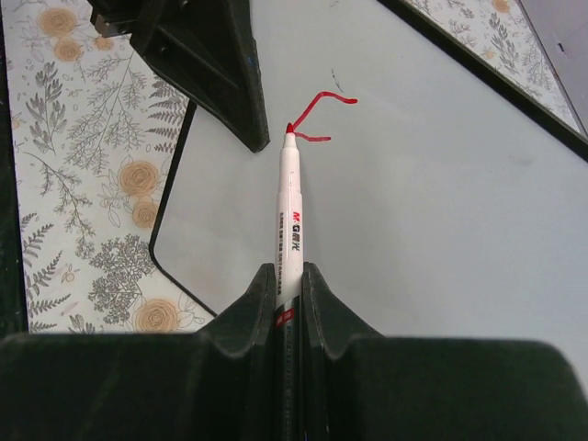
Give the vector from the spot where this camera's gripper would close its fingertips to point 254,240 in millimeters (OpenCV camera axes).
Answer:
(-27, -8, 108)

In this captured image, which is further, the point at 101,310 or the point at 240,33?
the point at 101,310

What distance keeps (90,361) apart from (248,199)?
0.209m

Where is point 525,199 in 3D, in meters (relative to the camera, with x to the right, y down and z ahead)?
(0.098, -0.011, 0.152)

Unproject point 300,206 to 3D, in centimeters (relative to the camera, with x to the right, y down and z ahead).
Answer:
(0.2, -0.7, 13.6)

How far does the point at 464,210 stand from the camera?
0.550ft

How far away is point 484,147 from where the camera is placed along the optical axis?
0.493ft

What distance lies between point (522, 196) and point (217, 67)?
15.6 centimetres

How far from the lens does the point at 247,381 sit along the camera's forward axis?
0.145 ft

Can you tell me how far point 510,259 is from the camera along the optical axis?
16.8 centimetres

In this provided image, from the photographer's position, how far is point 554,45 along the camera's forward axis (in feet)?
1.801

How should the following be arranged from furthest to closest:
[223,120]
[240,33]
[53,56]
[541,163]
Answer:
[53,56]
[223,120]
[240,33]
[541,163]

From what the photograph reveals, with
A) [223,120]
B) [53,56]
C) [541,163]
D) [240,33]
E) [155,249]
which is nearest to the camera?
[541,163]

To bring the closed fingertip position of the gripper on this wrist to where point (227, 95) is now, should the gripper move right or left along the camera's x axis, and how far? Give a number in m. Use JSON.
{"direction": "left", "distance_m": 0.034}

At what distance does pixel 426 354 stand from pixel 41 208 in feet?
1.347

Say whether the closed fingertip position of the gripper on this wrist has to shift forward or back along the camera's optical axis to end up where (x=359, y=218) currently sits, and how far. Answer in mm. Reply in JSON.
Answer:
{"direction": "forward", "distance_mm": 52}

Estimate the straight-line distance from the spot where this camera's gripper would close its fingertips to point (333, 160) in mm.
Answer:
70

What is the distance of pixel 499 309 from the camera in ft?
0.602

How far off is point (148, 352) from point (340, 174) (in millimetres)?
170

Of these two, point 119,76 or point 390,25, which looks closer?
point 390,25

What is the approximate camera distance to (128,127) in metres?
0.388

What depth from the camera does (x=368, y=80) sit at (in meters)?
0.160

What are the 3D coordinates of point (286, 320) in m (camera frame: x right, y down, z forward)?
(-0.002, 0.028, 0.105)

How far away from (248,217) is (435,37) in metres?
0.153

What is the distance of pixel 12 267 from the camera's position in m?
0.332

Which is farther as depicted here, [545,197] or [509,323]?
[509,323]

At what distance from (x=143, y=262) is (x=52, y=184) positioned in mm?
122
